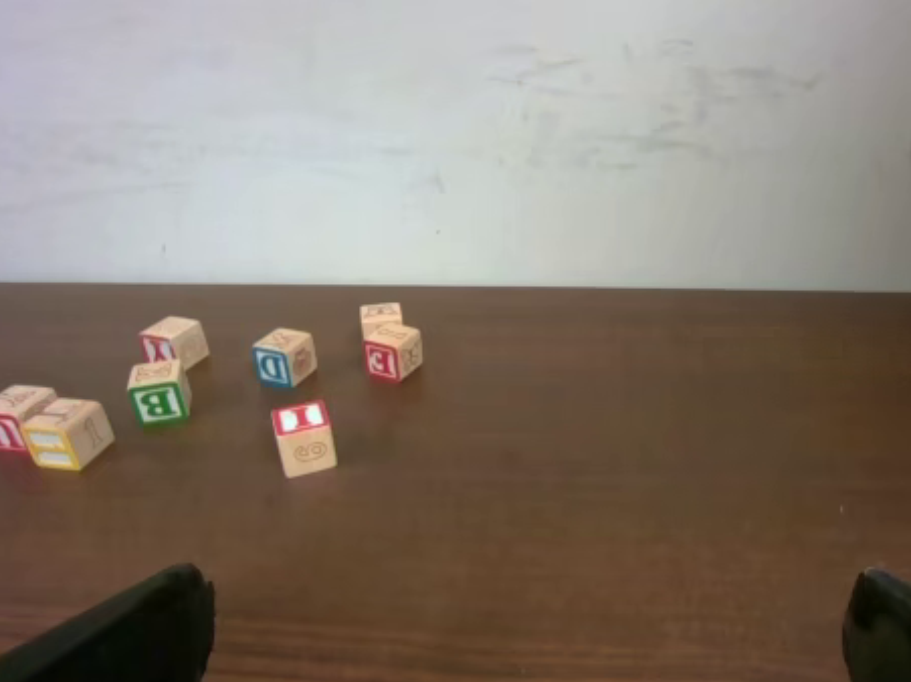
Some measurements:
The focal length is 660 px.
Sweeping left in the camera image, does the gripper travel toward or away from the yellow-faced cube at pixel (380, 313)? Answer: toward
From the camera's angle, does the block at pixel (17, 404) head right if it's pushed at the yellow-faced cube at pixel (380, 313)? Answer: yes
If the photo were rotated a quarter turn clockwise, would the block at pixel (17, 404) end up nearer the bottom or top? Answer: top
